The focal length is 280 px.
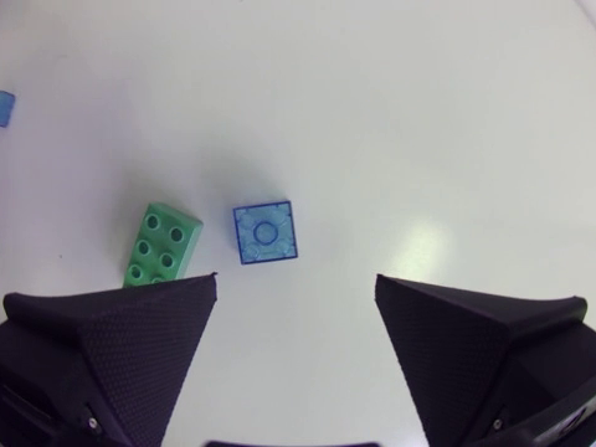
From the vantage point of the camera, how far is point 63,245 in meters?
0.16

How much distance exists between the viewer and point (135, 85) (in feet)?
0.49

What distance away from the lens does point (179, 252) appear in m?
0.14

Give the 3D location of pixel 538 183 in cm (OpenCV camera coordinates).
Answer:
(20.8, -3.2, 17.8)

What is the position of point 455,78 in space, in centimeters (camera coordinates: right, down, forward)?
(11.6, -10.5, 16.4)

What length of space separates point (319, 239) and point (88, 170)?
0.16m

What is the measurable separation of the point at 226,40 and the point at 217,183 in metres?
0.10

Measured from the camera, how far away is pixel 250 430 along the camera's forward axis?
0.18 meters

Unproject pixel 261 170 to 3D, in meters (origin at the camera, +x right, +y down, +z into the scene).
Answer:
(-0.021, -0.031, 0.162)

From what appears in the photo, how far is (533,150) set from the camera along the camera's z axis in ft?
0.57

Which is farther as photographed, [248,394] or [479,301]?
[248,394]

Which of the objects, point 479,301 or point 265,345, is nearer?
point 479,301

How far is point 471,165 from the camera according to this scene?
0.561 feet

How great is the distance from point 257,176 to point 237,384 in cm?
14.3

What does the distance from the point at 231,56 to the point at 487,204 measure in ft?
0.67

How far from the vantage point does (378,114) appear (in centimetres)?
16.3

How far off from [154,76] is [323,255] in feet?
0.53

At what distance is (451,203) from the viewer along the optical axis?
172 mm

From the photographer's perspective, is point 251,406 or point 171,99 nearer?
point 171,99

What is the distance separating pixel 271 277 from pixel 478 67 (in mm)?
222

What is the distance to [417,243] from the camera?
17.3cm
